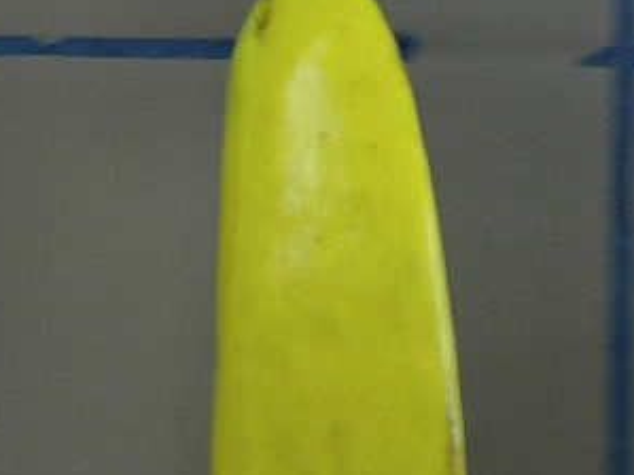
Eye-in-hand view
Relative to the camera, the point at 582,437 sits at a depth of 418 mm.
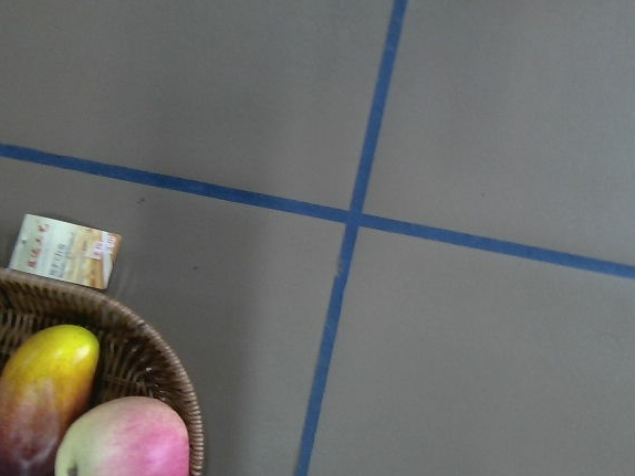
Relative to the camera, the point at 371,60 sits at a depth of 383 mm.
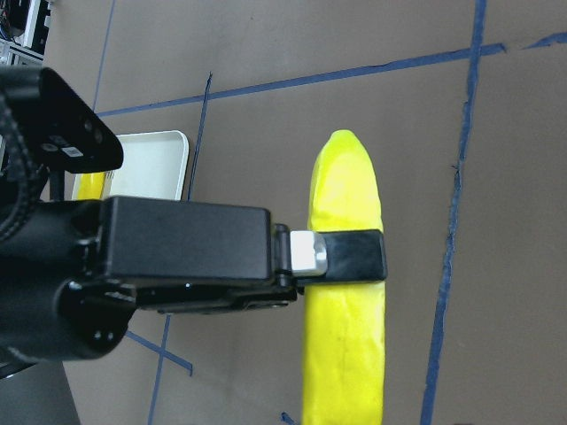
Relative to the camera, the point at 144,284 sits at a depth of 134 mm.
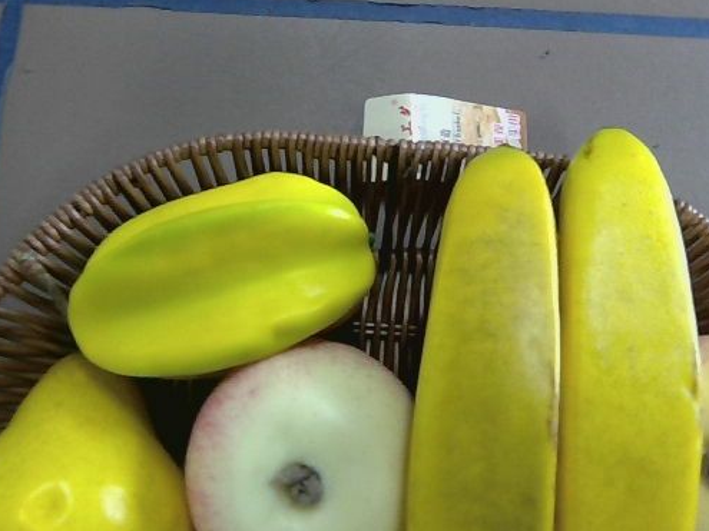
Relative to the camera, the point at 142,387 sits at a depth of 225 mm.
